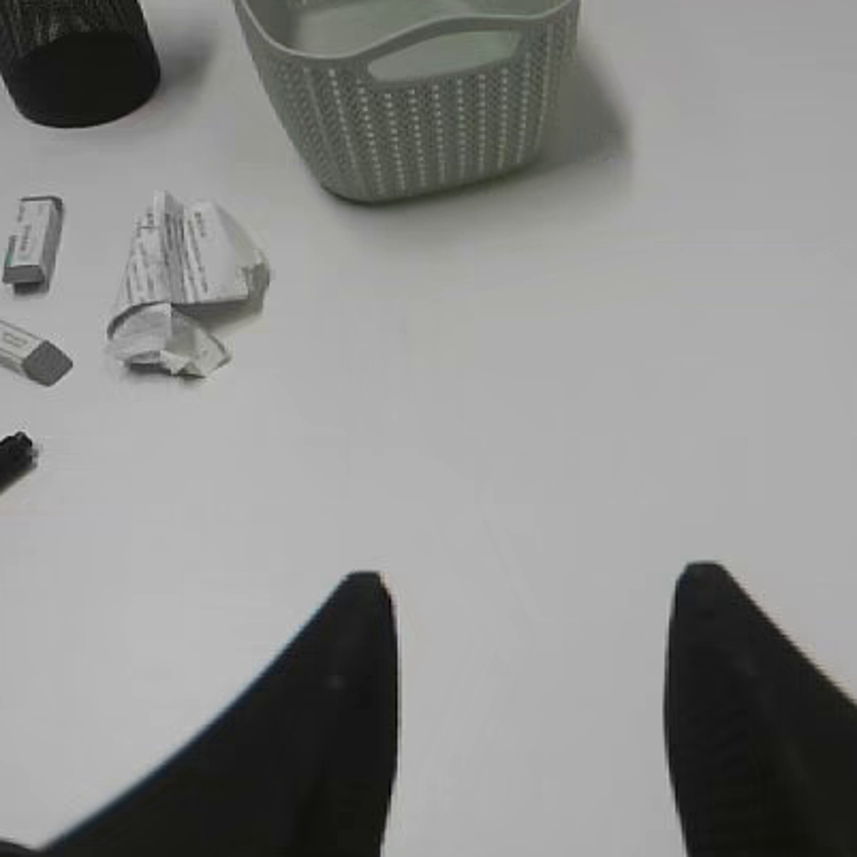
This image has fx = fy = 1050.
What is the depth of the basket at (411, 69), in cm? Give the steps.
Physical size ≈ 13.1 cm
Edges: (263, 80), (561, 80)
Apparent size = 561 − 263 = 298 px
Distance from the camera = focal length × physical size ÷ apparent size = 1050 × 13.1 ÷ 298 = 46.2 cm
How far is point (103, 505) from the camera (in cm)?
40.2
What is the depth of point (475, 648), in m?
0.36
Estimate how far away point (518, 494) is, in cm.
40.2
